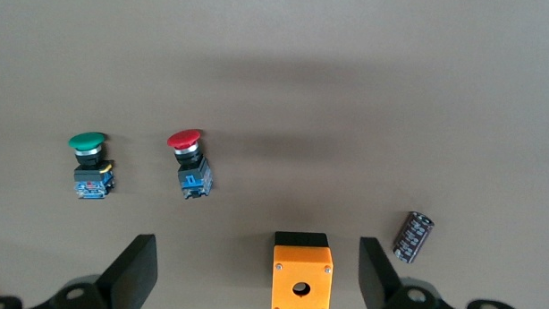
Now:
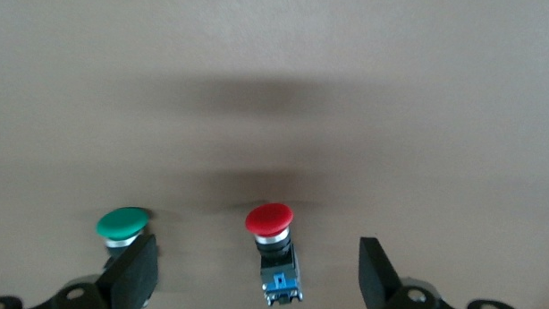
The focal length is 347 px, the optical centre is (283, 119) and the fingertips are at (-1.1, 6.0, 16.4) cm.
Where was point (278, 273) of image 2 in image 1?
[189, 174]
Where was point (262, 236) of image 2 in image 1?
[177, 149]
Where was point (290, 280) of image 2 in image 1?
[197, 180]
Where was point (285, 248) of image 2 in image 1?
[194, 158]
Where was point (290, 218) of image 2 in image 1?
[198, 136]
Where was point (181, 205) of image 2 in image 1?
[133, 133]
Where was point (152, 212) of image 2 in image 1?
[109, 136]
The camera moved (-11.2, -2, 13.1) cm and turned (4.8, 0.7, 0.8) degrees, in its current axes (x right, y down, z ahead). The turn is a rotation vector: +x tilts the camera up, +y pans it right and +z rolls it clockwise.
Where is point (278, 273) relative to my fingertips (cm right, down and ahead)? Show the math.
Match in image 1: (189, 174)
Lens distortion: small
Corrected for the turn = (189, 174) rotated by (-4.8, -0.7, -0.8) degrees = (184, 206)
Parallax in x = 184 - 278 = -94 px
Pixels from centre = 184 - 283 = -99 px
Depth = (focal length · move right - pixels from centre · move ahead) / parallax = (347 · (-11.2) - (-99) · 13.1) / (-94) = (-3886.4 - (-1296.9)) / (-94) = -2589.5 / (-94) = 27.5 cm
Right of the camera = (x - centre x) · depth / focal length = (278 - 283) · 27.5 / 347 = -0.4 cm
Down from the camera = (y - centre y) · depth / focal length = (273 - 119) · 27.5 / 347 = 12.2 cm
From the fingertips = (right, down, depth) - fingertips = (-0.4, 12.2, 27.5) - (-1.1, 6.0, 16.4) = (0.7, 6.2, 11.1) cm
Between the fingers? no
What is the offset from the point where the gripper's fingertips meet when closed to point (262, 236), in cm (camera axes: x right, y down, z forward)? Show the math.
Match in image 1: (177, 149)
Lens distortion: small
Corrected for the turn = (177, 149) rotated by (-4.8, -0.7, -0.8) degrees = (172, 180)
Parallax in x = 172 - 262 = -90 px
Pixels from centre = 172 - 283 = -111 px
Depth = (focal length · move right - pixels from centre · move ahead) / parallax = (347 · (-11.2) - (-111) · 13.1) / (-90) = (-3886.4 - (-1454.1)) / (-90) = -2432.3 / (-90) = 27.0 cm
Right of the camera = (x - centre x) · depth / focal length = (262 - 283) · 27.0 / 347 = -1.6 cm
Down from the camera = (y - centre y) · depth / focal length = (236 - 119) · 27.0 / 347 = 9.1 cm
From the fingertips = (right, down, depth) - fingertips = (-1.6, 9.1, 27.0) - (-1.1, 6.0, 16.4) = (-0.5, 3.1, 10.6) cm
Between the fingers? no
